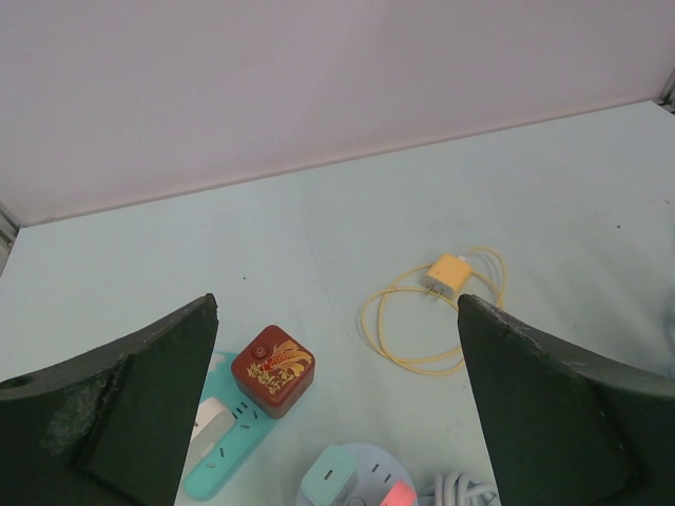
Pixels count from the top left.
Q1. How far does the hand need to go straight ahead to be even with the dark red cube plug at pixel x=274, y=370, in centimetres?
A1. 6.6 centimetres

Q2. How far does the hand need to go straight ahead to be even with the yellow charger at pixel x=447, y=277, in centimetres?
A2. 20.4 centimetres

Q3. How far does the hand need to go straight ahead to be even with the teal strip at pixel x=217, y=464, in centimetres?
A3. 0.6 centimetres

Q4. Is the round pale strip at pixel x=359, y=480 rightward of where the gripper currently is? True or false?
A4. True

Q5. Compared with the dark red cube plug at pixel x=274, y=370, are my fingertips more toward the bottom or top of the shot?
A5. Top

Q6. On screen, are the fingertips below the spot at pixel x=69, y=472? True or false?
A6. False

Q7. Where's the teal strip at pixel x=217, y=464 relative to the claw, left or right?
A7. Left

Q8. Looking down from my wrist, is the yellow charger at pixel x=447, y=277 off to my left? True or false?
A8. False

